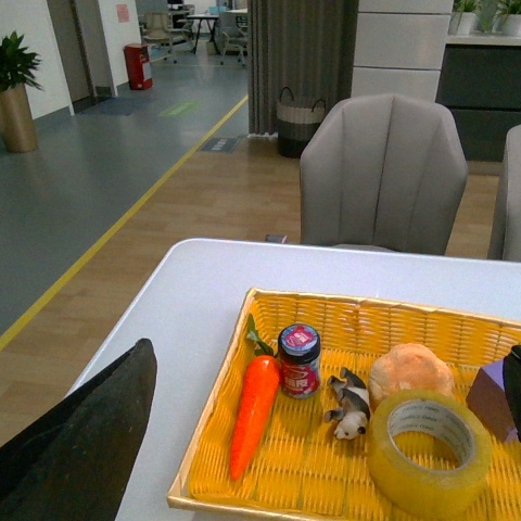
If the next step is backing off from the tape, which way, right or left in the camera image, should the gripper head?
A) left B) right
A
If the image centre were the origin and the x-axis pointed left, would the tape's x value be negative or positive?
A) positive B) negative
B
